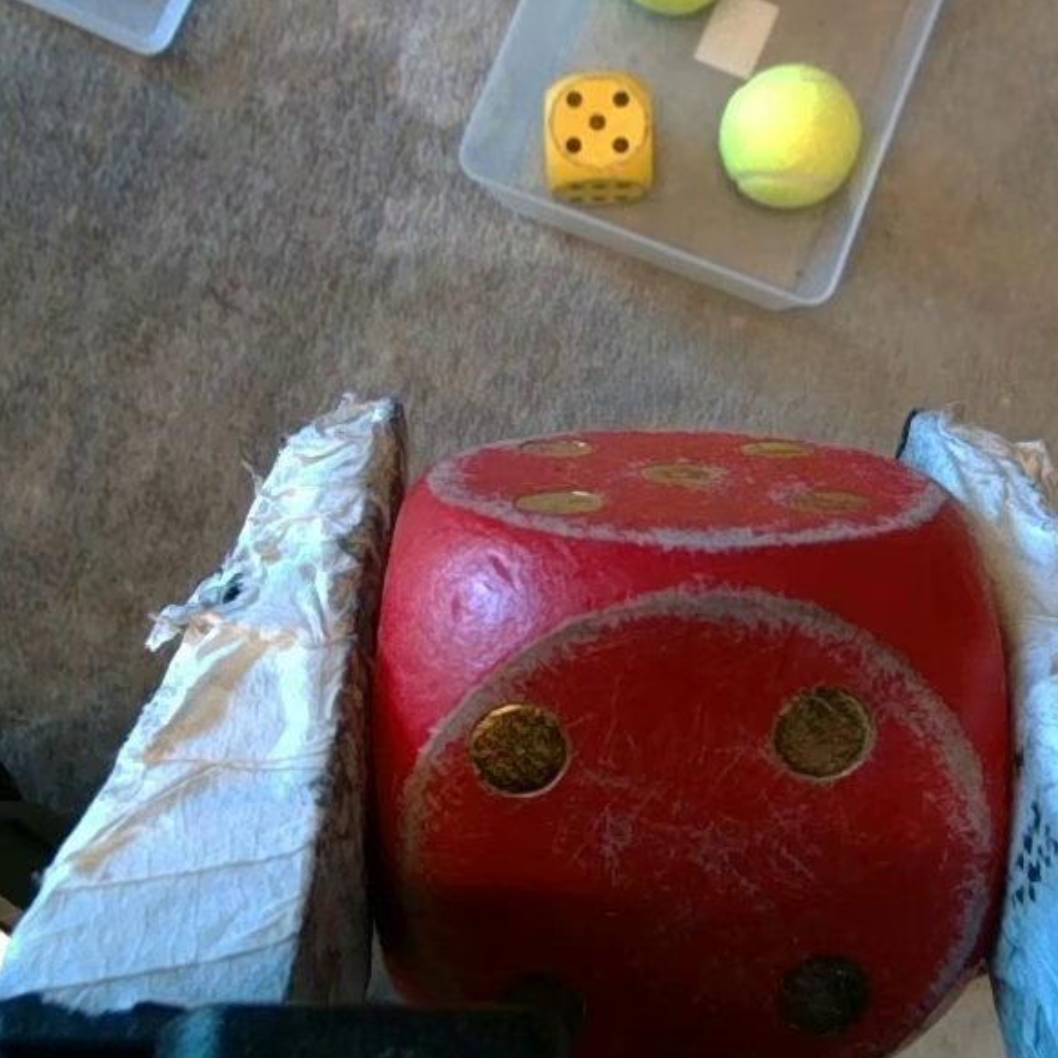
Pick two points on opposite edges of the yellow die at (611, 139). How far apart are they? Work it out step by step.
Actual size ≈ 5.1 cm
Edges: (545, 139), (652, 139)
Size in the image = 652 - 545 = 107 px
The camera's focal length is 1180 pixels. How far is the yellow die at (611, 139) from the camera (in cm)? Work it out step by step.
Depth = focal length · actual size / size in the image = 1180 · 5.1 / 107 = 56.2 cm
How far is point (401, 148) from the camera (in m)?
0.617
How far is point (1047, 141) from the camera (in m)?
0.598
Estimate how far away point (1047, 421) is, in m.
0.592
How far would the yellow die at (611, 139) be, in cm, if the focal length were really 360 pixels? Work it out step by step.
Depth = focal length · actual size / size in the image = 360 · 5.1 / 107 = 17.2 cm
